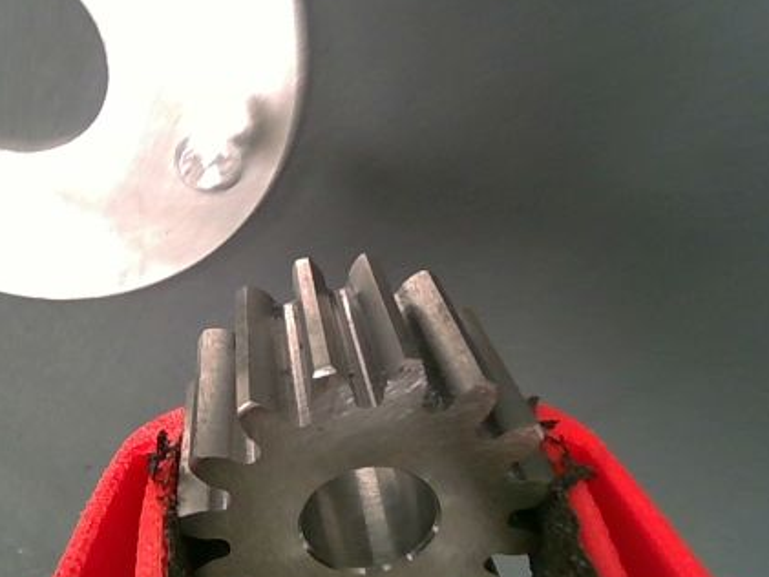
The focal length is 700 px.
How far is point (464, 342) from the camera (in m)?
0.080
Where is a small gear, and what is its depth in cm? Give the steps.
Position in the image: (364, 457)
Edges: (185, 440), (543, 459)
Size in the image = √((543 − 185)² + (459 − 440)²) = 359 px
Actual size ≈ 4.0 cm
Distance = focal length × actual size / size in the image = 700 × 4.0 / 359 = 7.8 cm
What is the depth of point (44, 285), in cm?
19.8
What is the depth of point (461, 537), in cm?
8.1
